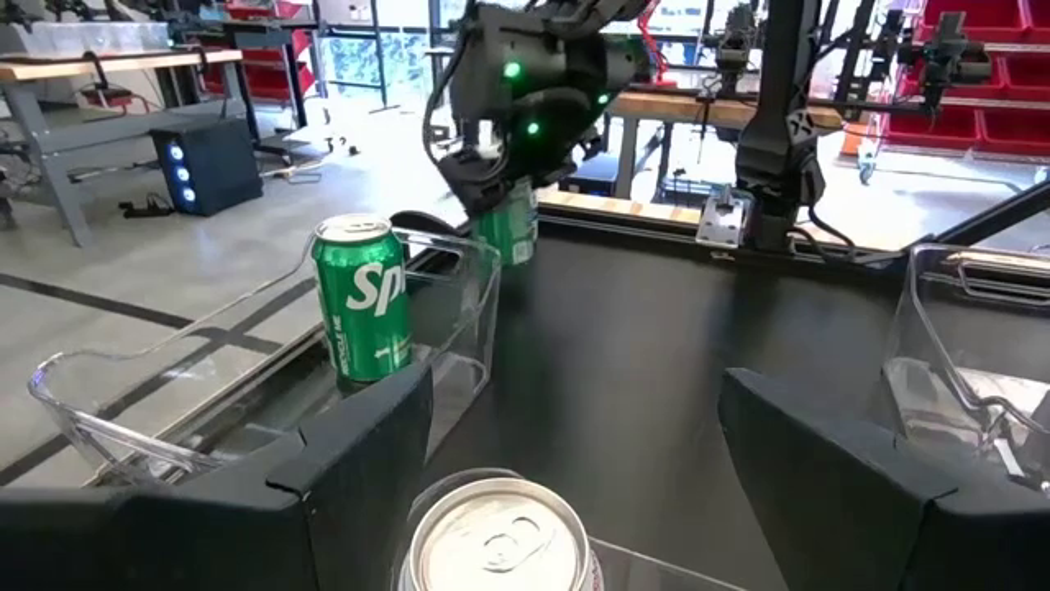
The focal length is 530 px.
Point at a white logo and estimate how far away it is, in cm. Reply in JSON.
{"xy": [378, 296], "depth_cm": 39.0}
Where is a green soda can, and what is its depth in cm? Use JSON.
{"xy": [504, 229], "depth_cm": 54.9}
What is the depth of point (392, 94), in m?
4.556
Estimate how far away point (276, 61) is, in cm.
394.4
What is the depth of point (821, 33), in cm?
53.4
